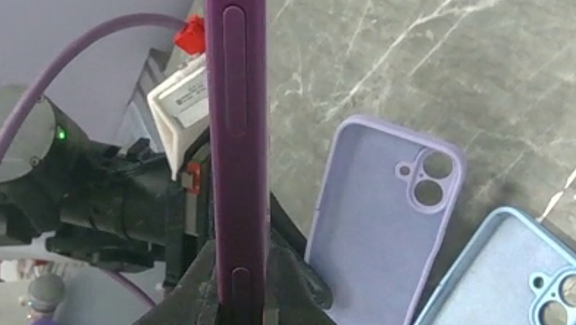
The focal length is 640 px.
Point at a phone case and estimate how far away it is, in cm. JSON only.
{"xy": [387, 200], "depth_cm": 39.6}
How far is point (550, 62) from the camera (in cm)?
35.2
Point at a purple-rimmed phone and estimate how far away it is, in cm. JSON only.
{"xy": [240, 143], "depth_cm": 9.4}
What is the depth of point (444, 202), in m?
0.376
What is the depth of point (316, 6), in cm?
53.8
